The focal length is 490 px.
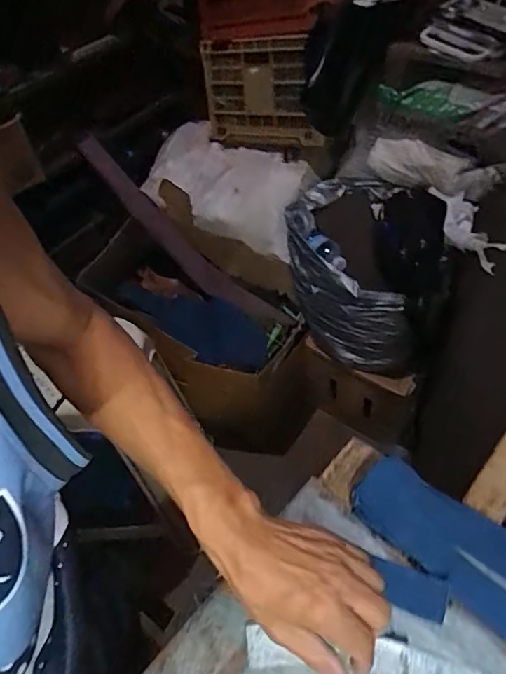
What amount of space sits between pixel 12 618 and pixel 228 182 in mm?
1568

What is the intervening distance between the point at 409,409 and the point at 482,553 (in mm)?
978

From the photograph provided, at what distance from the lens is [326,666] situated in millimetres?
352

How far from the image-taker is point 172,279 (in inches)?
66.07

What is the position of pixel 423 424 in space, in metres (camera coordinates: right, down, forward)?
(0.477, 0.246, 1.380)

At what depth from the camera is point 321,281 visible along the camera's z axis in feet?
4.18

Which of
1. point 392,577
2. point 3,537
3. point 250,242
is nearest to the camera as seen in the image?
point 3,537

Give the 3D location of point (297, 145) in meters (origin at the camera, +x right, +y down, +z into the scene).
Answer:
(0.141, -0.608, 1.566)

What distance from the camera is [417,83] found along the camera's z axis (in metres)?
1.22

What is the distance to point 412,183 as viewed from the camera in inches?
52.73

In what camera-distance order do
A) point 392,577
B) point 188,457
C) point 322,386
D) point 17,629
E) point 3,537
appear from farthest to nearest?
point 322,386
point 392,577
point 188,457
point 17,629
point 3,537

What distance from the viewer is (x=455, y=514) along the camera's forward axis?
1.544 feet

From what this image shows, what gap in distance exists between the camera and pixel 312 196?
55.87 inches

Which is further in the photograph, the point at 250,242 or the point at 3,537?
the point at 250,242

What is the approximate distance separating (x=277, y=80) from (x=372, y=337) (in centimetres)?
84.1

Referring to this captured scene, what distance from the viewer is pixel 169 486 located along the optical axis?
373 mm

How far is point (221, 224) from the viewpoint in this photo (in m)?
1.67

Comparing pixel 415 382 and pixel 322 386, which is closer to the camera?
pixel 415 382

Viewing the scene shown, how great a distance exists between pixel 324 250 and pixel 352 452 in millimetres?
802

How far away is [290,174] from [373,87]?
38.7 cm

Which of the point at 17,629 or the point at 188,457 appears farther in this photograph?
the point at 188,457

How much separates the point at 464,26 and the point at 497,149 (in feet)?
0.96

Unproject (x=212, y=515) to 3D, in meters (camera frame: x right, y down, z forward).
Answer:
(-0.030, 0.131, 0.364)
